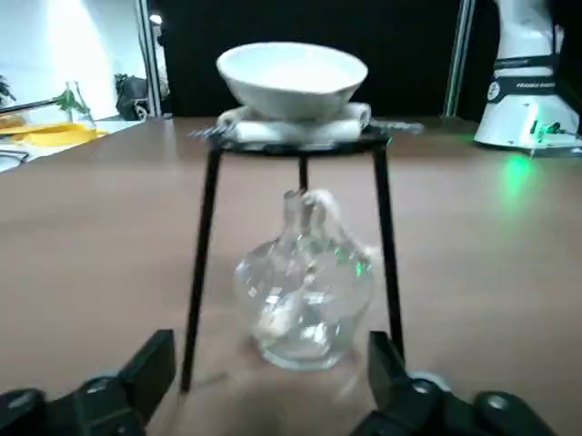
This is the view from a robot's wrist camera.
The clay triangle @ <350, 128>: does the gripper go up or down in its camera picture to point straight at it?
Up

Gripper-frame vertical error to the alcohol lamp @ <306, 296> (mm)? A rough figure will do. Write numbers in words.
Twelve millimetres up

After a 50 millimetres push forward along its pointing axis, is the end effector still shy of the alcohol lamp @ <306, 296>?
No

